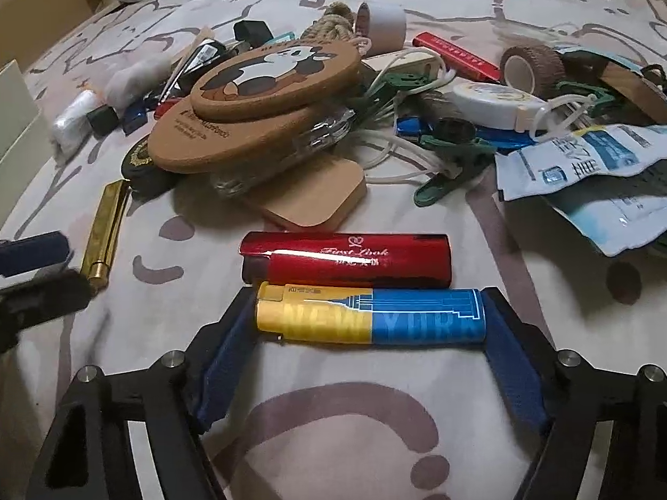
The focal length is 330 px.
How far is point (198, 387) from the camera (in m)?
0.064
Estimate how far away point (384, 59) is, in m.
0.191
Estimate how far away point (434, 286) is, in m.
0.117
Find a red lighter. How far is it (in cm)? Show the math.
Pixel: (347, 260)
Edges: (243, 258), (451, 261)
Size in the image = sqrt((451 - 243)^2 + (261 - 258)^2) = 208 px
Physical size ≈ 7.9 cm
Depth = focal length * physical size / size in the image = 330 * 7.9 / 208 = 12.5 cm
